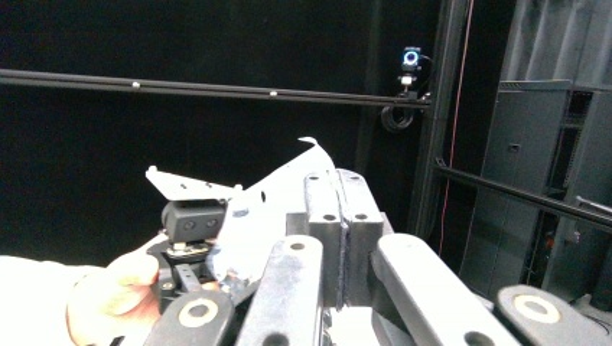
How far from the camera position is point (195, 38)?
1.063 metres

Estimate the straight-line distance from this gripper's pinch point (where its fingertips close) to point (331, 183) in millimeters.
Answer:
10

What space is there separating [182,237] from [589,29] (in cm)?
220.5

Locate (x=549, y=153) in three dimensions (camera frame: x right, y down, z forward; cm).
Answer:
(96.9, -7.7, 123.7)

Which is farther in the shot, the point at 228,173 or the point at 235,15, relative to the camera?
the point at 228,173

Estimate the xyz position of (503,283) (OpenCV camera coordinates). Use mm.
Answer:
(922, 517, 1453)

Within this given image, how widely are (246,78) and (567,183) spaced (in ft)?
4.461

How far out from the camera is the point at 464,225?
149.9 cm

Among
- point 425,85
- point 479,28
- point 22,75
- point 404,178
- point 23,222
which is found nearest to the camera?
point 22,75

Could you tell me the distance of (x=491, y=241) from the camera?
1490 millimetres

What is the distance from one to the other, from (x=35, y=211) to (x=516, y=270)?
1.908 m

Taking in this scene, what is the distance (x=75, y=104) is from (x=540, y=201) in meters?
1.552

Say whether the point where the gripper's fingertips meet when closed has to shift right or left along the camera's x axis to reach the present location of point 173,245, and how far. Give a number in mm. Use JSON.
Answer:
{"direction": "left", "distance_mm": 119}

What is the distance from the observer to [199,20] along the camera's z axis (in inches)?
41.48

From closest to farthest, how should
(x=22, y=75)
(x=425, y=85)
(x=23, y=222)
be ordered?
1. (x=22, y=75)
2. (x=23, y=222)
3. (x=425, y=85)

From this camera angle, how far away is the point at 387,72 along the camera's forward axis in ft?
4.452

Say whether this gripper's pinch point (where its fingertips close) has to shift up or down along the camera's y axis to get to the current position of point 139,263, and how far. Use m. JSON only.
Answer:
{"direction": "down", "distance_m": 0.064}

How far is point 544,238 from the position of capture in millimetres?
1362

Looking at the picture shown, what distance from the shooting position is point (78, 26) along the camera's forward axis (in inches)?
37.11

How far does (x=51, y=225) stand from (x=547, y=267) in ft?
6.455

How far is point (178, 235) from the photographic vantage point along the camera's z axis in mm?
258

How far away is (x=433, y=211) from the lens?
151.4cm

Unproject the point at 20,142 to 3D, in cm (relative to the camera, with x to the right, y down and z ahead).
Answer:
(-88.8, -9.6, 97.2)

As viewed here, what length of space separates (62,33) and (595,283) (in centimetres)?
256.5

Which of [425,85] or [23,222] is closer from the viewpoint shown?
[23,222]

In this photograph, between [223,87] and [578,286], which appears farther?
[578,286]

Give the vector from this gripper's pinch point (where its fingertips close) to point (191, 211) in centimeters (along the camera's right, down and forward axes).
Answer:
(-10.3, 2.5, 14.6)
